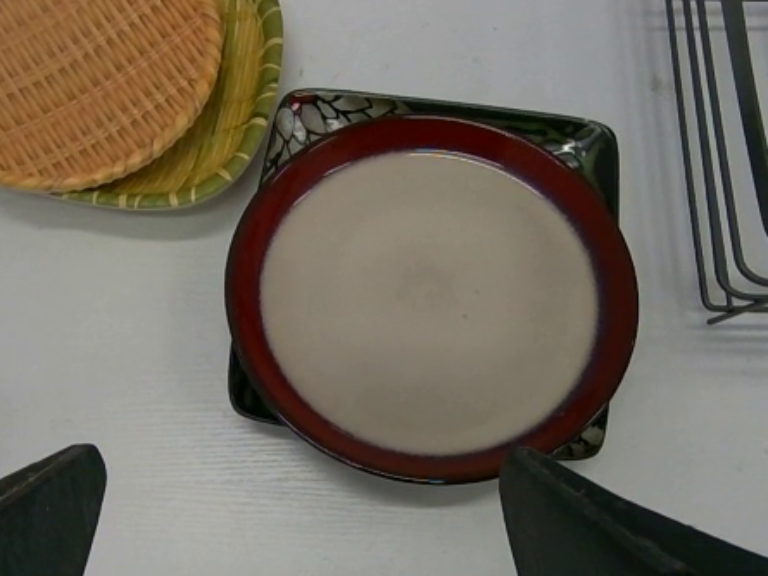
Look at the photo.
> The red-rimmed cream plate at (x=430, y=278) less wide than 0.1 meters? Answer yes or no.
no
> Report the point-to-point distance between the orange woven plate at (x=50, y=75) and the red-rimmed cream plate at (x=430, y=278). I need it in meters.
0.24
